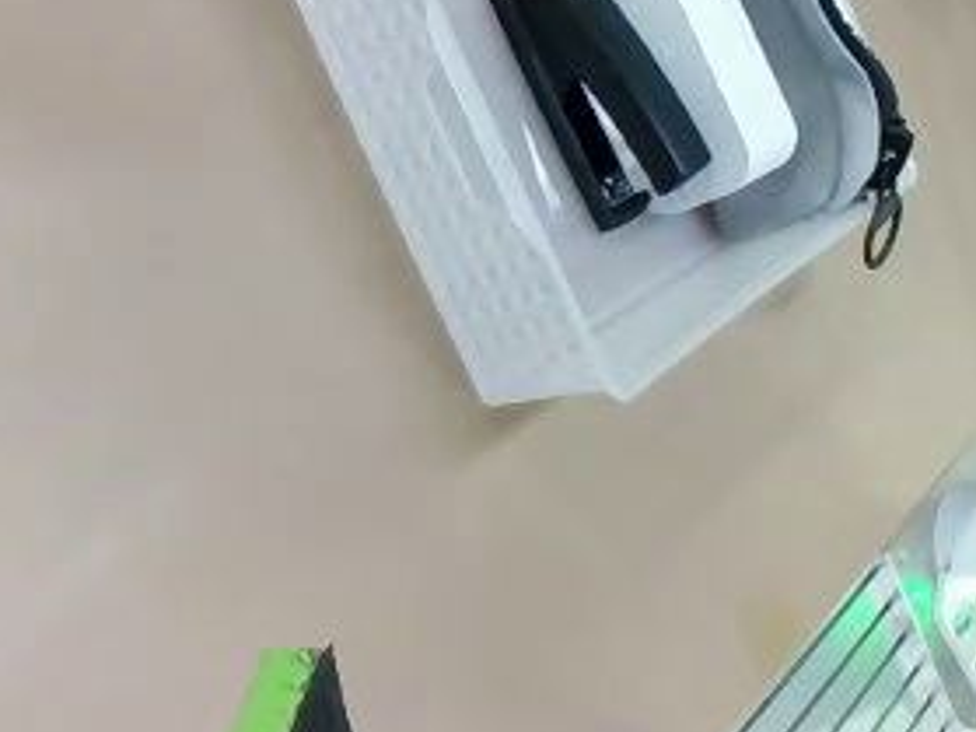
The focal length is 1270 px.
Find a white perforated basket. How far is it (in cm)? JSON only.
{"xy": [561, 306], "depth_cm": 43.6}
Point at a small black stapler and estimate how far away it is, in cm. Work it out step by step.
Location: (589, 71)
Opposite edges: (543, 112), (653, 58)
Size in the image = √((653 - 543)² + (112 - 58)²) = 123 px
Physical size ≈ 5.3 cm
Depth = focal length · physical size / size in the image = 1270 · 5.3 / 123 = 54.7 cm
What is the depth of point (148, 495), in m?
0.380
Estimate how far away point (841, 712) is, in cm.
84.6
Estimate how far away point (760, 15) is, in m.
0.581
